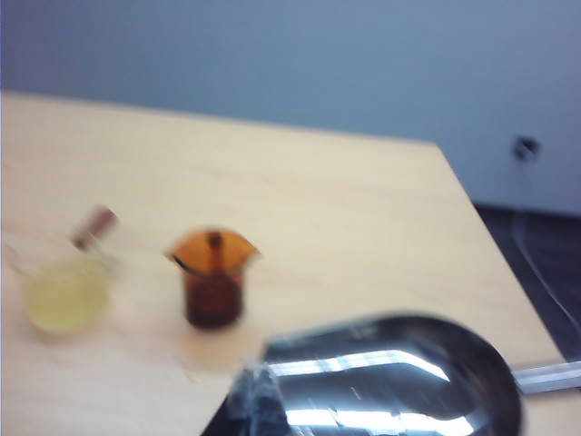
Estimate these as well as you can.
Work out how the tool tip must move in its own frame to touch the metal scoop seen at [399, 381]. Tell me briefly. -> Head 80 millimetres to the right, 169 millimetres down and 128 millimetres forward.
